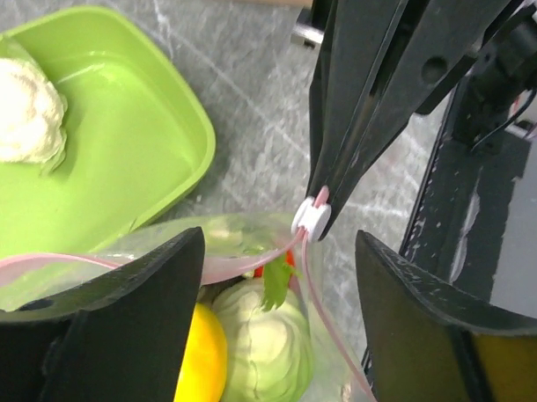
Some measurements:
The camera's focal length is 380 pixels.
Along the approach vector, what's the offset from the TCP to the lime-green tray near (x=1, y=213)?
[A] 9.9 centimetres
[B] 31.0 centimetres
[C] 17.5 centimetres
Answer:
[C]
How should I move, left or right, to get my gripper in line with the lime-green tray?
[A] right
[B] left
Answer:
[B]
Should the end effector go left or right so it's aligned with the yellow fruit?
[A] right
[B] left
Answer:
[B]
